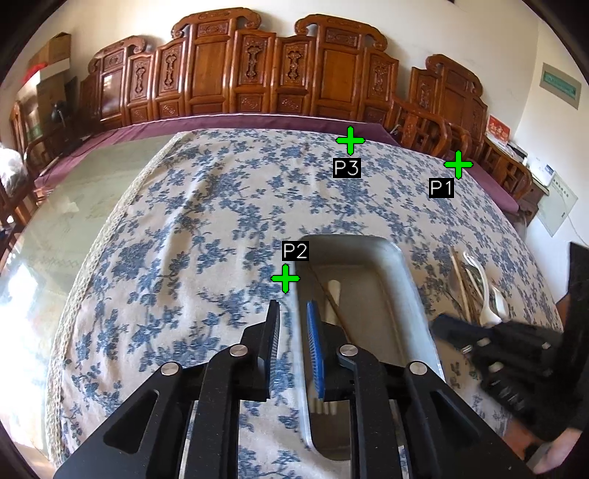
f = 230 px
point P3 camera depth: 0.578 m
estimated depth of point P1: 0.725 m
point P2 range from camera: 0.260 m
